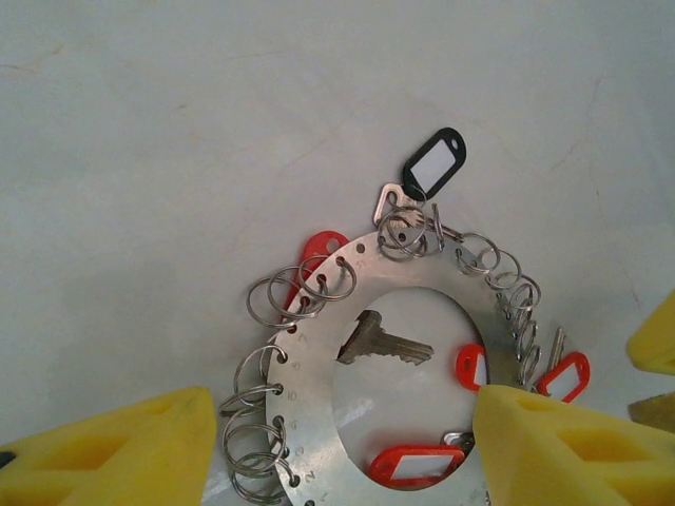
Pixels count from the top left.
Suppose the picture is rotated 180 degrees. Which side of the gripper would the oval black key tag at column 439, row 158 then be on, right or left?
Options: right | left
left
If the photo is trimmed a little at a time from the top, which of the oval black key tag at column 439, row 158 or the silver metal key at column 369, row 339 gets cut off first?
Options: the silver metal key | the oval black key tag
the oval black key tag
